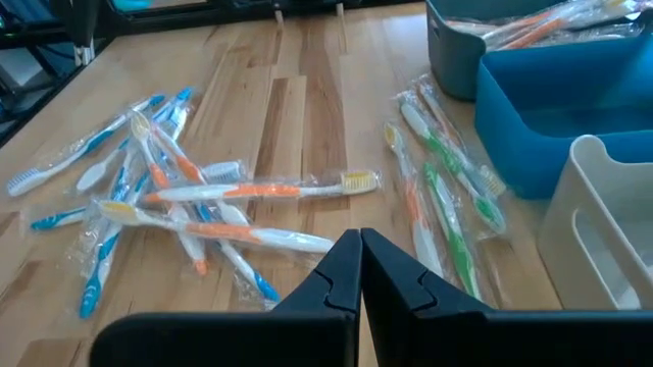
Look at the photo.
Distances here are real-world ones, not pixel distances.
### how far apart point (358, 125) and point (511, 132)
Around 14.9 centimetres, point to point.

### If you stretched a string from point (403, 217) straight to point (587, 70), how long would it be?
22.8 centimetres or so.

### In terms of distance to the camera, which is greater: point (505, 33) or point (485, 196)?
I'd go with point (505, 33).

